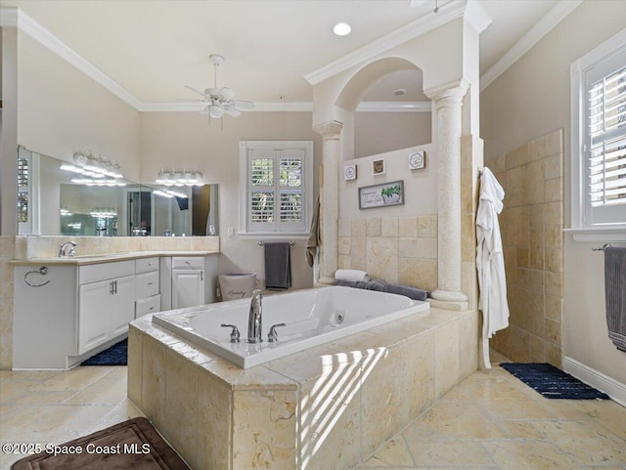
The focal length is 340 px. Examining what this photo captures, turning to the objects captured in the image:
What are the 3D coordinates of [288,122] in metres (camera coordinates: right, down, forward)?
(-0.33, -1.47, 4.45)

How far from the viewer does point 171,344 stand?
64.7 inches

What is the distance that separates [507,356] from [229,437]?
276 centimetres

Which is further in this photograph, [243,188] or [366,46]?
[243,188]

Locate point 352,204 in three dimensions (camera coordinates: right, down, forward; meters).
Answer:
(0.39, -0.30, 3.38)

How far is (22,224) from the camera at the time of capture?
2.72m

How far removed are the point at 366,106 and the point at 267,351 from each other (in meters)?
3.68

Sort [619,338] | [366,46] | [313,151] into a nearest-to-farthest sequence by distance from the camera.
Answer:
[619,338] → [366,46] → [313,151]

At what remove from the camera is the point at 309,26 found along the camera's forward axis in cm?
278

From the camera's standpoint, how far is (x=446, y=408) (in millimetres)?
1990

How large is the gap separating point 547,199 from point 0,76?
174 inches

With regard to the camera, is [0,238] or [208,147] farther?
[208,147]

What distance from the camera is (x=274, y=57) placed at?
327 cm

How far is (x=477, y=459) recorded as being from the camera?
1.56 metres

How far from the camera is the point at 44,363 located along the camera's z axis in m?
2.62

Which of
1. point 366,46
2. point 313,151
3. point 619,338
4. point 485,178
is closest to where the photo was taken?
point 619,338

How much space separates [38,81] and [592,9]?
4.21 m

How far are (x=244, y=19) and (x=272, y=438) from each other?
287 centimetres

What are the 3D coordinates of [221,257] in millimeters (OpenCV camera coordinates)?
(-1207, 297, 4500)

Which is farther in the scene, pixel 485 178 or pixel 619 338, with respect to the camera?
pixel 485 178

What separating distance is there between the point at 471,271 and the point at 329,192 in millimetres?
1563

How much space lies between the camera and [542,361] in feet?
8.86

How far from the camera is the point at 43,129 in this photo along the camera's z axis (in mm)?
2945
